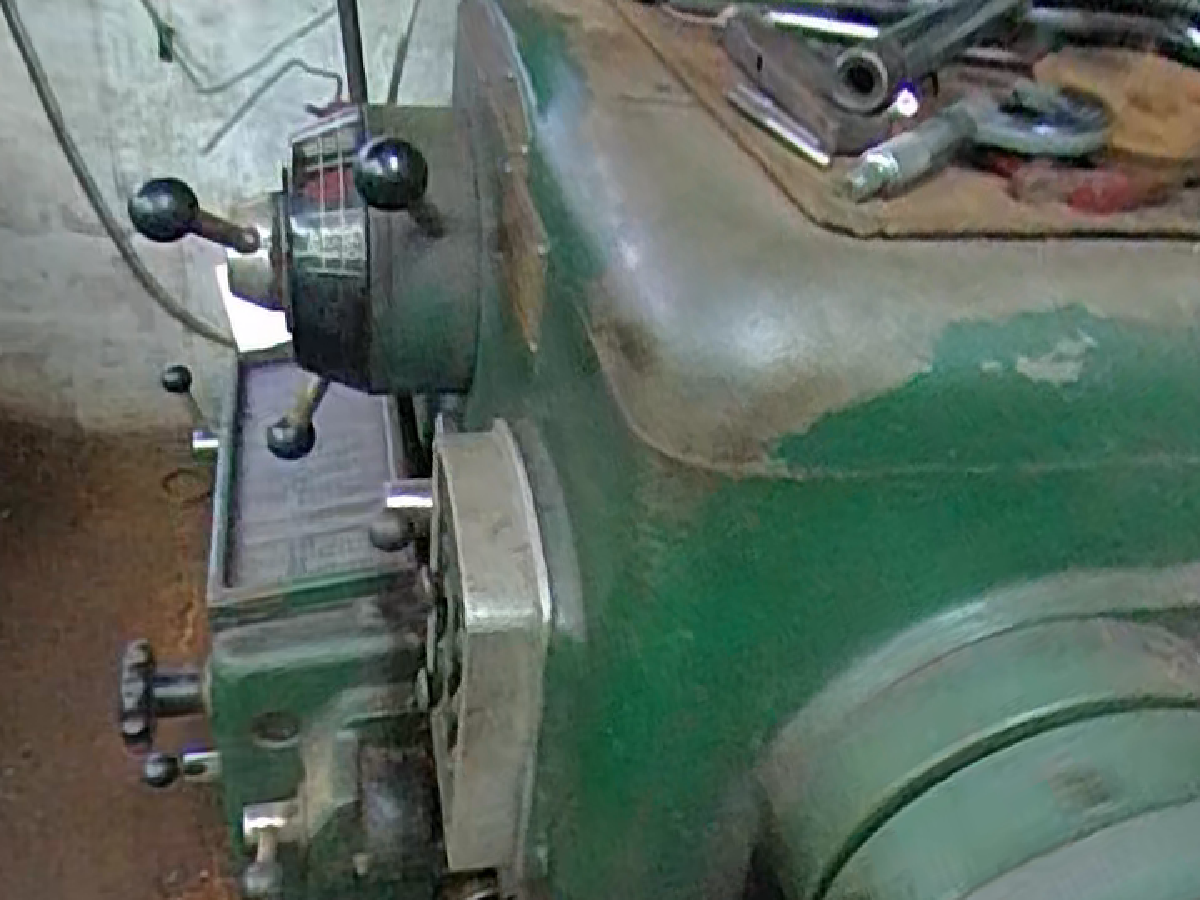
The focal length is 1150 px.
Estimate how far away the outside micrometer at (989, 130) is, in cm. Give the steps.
Edge pixels: (846, 170), (1110, 114)
Real span ≈ 10.2 cm
Span in the image = √((1110 − 846)² + (170 − 114)²) = 270 px
Distance = focal length × real span / span in the image = 1150 × 10.2 / 270 = 43.4 cm
